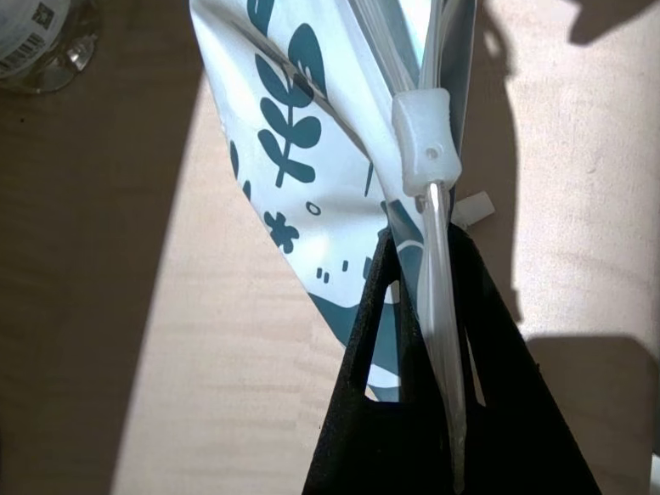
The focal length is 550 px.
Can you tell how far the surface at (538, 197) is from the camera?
20.6 centimeters
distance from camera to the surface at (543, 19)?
22.0 centimeters
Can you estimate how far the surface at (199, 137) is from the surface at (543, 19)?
16.1 centimeters
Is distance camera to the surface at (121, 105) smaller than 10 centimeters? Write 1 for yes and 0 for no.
0
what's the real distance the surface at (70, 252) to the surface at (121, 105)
7.7 centimeters
